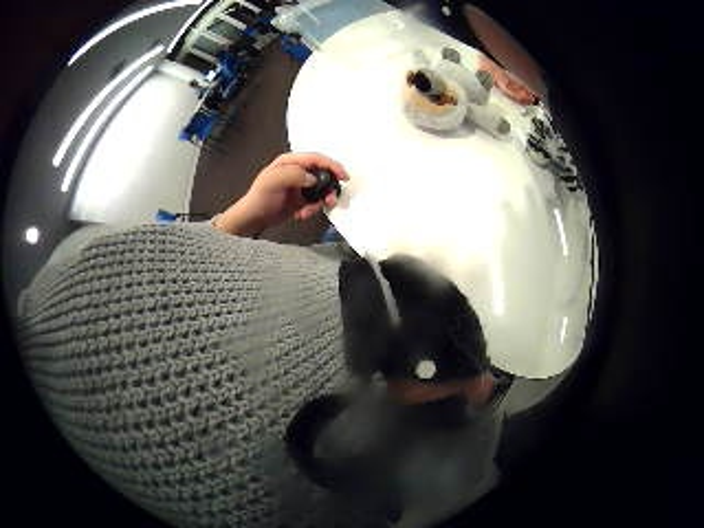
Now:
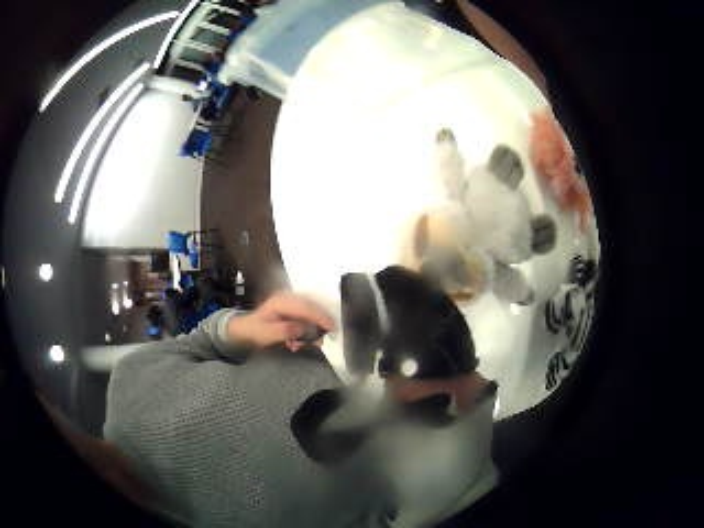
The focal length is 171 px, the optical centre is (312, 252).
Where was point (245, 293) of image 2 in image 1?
hidden
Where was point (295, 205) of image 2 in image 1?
[312, 115]
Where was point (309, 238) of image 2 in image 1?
[323, 130]
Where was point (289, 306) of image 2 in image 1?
[304, 162]
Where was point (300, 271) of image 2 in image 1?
hidden
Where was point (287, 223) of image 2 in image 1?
[302, 128]
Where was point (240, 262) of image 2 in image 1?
hidden
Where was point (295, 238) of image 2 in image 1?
[310, 135]
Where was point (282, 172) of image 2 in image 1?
[301, 100]
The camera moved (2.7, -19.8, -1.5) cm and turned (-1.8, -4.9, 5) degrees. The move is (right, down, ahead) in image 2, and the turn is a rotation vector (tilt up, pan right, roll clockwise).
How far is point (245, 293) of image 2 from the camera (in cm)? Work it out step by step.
Same point in image 1: hidden, so can't triangulate
Depth ≈ 210.8 cm
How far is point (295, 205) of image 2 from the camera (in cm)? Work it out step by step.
Same point in image 1: (312, 115)
Lens distortion: too large to triangulate
Depth ≈ 28.2 cm
